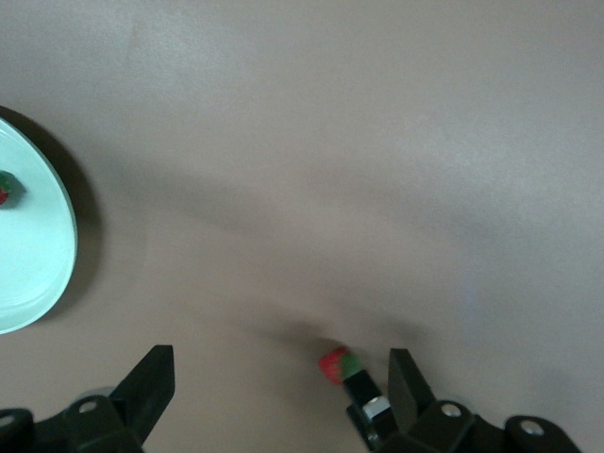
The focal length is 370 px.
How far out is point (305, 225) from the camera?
305 millimetres

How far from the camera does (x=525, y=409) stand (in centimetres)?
35.7

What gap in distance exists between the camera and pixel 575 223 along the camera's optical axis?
0.989 feet

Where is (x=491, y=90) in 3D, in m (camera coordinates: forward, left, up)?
(0.274, -0.141, 0.106)

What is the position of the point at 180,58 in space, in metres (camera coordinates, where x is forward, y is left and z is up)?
(0.270, 0.092, 0.128)

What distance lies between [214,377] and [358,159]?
24.1 cm

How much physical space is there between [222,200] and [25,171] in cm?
15.6

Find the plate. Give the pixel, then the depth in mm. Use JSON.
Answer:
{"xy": [38, 256], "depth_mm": 307}

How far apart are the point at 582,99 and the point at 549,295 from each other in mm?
164

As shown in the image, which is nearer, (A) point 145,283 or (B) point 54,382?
(A) point 145,283

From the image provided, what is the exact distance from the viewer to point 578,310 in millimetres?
324

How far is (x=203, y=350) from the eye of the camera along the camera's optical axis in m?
0.339

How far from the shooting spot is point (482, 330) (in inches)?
13.07

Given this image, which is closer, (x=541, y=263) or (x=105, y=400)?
(x=105, y=400)

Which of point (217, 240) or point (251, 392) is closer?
point (217, 240)

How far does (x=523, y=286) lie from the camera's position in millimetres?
319

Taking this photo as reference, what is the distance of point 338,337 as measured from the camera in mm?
335

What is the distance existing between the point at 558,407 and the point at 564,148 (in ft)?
0.826
